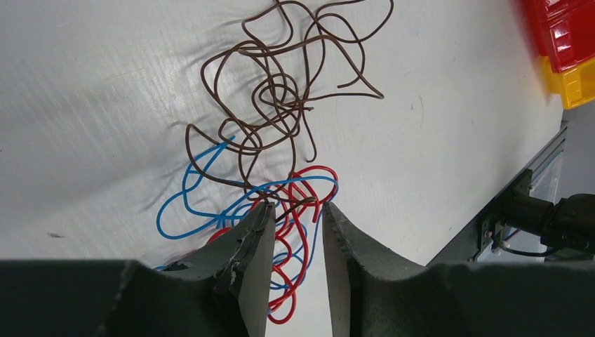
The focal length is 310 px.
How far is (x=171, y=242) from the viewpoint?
0.20 m

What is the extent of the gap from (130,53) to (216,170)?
83 millimetres

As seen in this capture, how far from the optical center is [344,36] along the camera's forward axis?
23.9 centimetres

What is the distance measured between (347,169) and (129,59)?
187mm

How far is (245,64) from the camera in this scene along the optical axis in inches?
7.74

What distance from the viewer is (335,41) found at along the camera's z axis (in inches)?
9.20

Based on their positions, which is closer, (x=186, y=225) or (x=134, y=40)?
(x=134, y=40)

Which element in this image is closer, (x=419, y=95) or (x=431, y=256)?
(x=419, y=95)

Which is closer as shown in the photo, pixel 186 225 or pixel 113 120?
pixel 113 120

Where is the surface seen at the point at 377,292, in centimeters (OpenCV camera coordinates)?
(1.1, 1.7, 4.3)

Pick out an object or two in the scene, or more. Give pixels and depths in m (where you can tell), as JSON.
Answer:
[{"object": "counter", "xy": [435, 140], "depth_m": 0.354}, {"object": "cables", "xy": [277, 126]}]

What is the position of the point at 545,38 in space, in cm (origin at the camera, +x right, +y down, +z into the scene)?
(33.6, -18.4, 41.5)

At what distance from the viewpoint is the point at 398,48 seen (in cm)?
27.8

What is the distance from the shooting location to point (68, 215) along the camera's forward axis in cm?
15.9

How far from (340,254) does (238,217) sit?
14.9cm

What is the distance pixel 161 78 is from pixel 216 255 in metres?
0.13

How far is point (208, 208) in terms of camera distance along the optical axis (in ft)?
0.68

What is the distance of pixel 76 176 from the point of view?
158 millimetres
